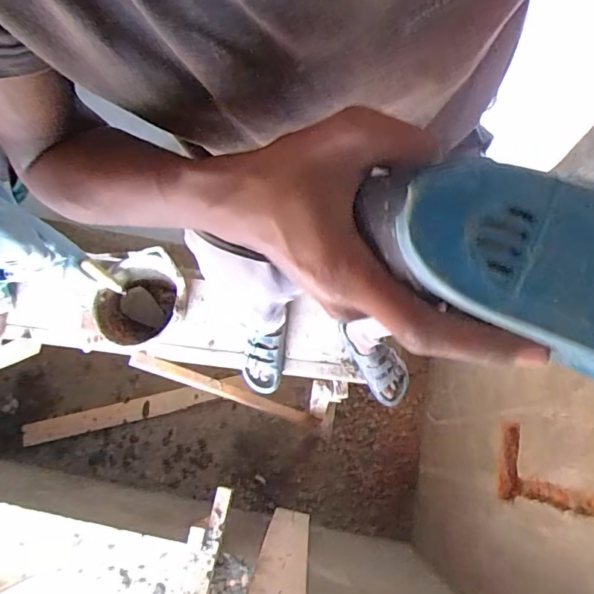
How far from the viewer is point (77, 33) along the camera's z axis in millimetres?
267

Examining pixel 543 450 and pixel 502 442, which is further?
pixel 502 442

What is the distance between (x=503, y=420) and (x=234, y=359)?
0.793 meters

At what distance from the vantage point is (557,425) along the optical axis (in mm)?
1130

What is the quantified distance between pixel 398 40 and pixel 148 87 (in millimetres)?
152

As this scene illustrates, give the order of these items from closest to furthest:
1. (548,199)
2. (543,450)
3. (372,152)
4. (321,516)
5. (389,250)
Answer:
1. (548,199)
2. (389,250)
3. (372,152)
4. (543,450)
5. (321,516)

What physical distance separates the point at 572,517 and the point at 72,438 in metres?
2.007

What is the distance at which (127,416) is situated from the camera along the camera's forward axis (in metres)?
2.372

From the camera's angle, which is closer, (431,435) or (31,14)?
(31,14)

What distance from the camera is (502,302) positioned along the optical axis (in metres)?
0.157

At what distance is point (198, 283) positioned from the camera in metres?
1.488

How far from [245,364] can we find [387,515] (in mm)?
1167

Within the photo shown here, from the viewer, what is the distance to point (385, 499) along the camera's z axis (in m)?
2.171

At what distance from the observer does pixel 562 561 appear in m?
1.021

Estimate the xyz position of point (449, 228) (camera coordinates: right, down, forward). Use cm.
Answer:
(4.7, -2.1, 15.4)

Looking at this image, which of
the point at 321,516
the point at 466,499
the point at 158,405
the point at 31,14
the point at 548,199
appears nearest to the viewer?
the point at 548,199

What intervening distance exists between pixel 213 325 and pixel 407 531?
4.391 ft

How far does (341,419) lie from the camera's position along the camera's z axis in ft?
7.455

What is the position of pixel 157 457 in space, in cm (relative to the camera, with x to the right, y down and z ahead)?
(-63.2, 73.0, 227.5)

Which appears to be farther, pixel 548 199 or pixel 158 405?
pixel 158 405

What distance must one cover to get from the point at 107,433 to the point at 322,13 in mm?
2329

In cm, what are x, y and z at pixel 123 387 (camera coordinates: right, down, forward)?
(-84.1, 44.0, 242.9)

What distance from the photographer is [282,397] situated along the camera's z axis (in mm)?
2116
